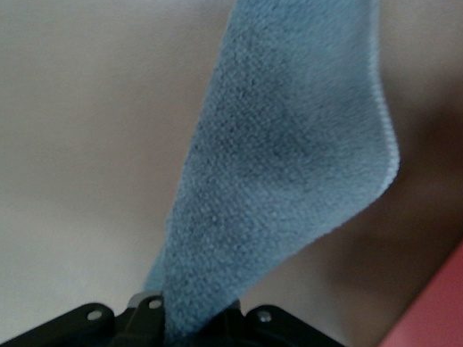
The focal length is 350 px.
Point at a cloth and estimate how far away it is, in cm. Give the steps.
Location: (293, 152)
Opposite edges: (196, 127), (387, 187)
Size in pixels = √((387 − 196)² + (187 − 127)²) = 200 px
True size ≈ 10.9 cm
Depth = focal length × true size ÷ size in pixels = 350 × 10.9 ÷ 200 = 19.1 cm
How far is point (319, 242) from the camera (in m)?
0.211
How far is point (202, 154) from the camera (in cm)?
20.7
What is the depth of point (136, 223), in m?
0.229
